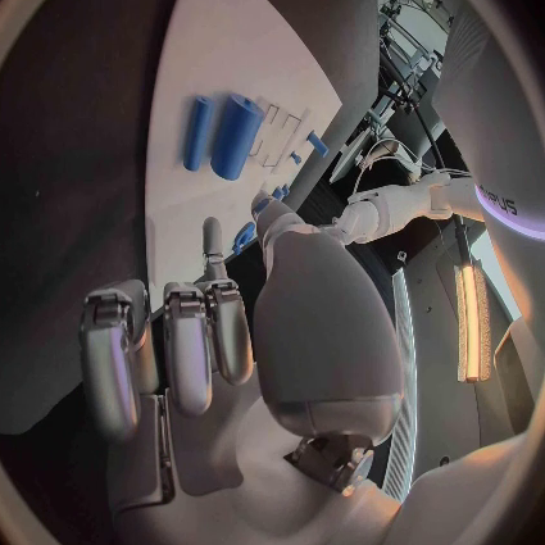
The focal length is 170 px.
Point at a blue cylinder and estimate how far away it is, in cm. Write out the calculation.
Position in the image: (241, 121)
Edges: (219, 175), (249, 98)
Size in the image = √((249 - 219)² + (175 - 98)²) = 83 px
Physical size ≈ 6.0 cm
Depth = focal length × physical size / size in the image = 170 × 6.0 / 83 = 12.3 cm
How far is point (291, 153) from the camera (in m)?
0.274
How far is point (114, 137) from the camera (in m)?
0.079
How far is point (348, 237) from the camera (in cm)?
36.4
